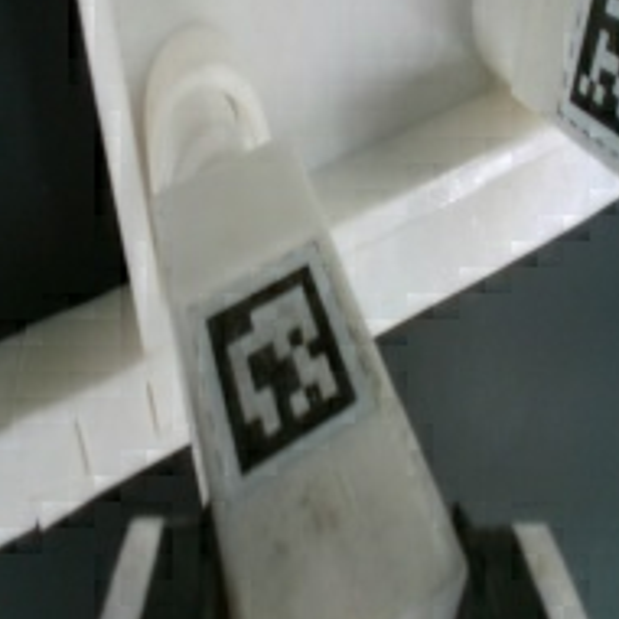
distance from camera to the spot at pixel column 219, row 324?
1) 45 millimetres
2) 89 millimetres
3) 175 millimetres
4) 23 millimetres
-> 2) 89 millimetres
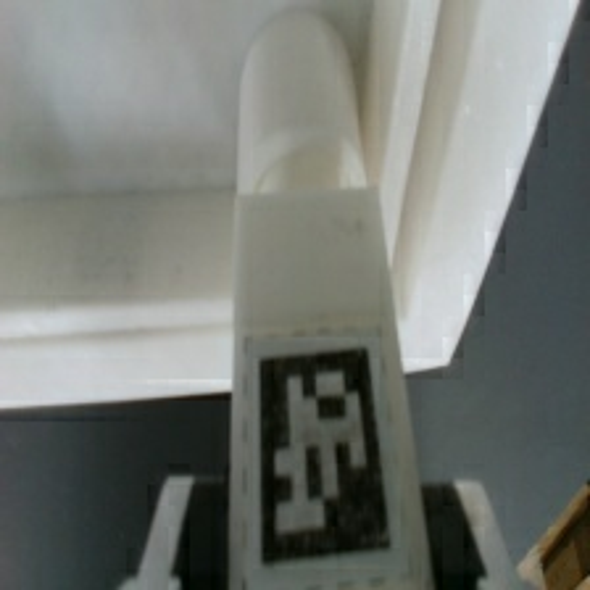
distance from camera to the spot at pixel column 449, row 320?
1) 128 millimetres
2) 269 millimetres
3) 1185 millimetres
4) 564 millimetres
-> 1) 128 millimetres
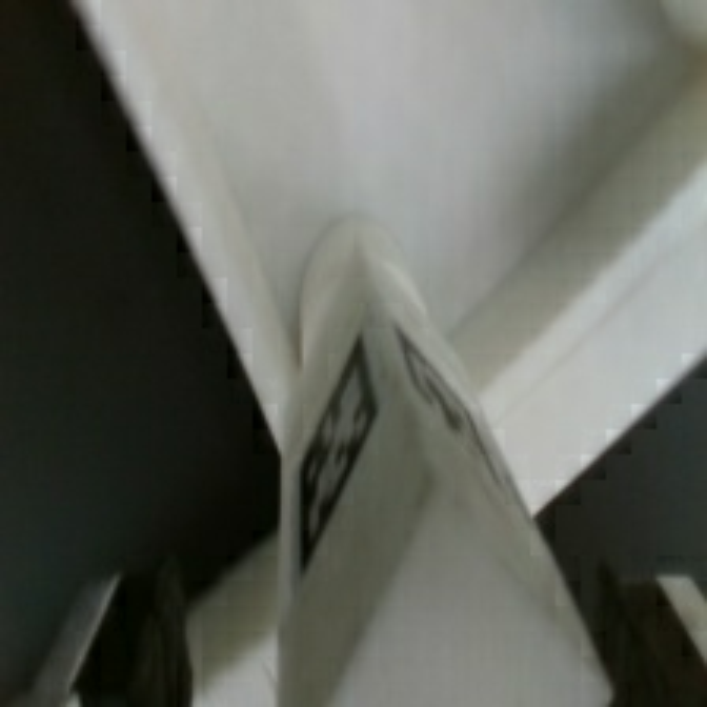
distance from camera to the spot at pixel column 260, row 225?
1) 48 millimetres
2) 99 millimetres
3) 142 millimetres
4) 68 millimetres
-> 3) 142 millimetres
